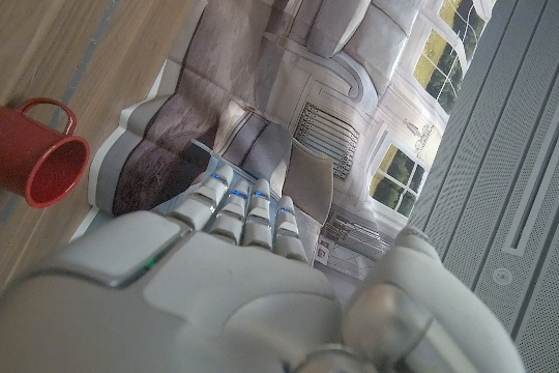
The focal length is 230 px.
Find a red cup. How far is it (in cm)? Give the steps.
Pixel: (28, 155)
Endpoints: (28, 101), (28, 203)
Span in the image = 203 - 101 = 102 px
Physical span ≈ 11.8 cm
Depth = focal length · physical span / span in the image = 230 · 11.8 / 102 = 26.6 cm
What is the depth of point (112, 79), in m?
0.433
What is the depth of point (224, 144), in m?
0.631
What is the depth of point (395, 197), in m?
0.761
